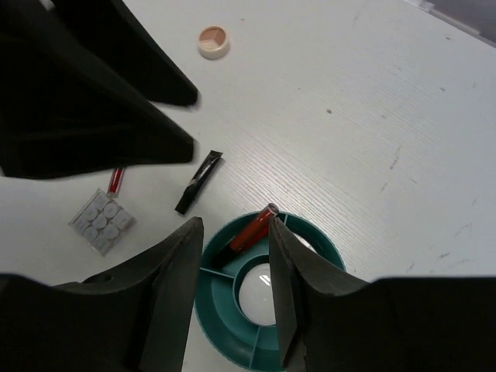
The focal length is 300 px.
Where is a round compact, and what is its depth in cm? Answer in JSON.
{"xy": [214, 44], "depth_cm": 45.7}
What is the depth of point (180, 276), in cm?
10.0
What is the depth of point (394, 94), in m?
0.422
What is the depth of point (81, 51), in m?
0.116
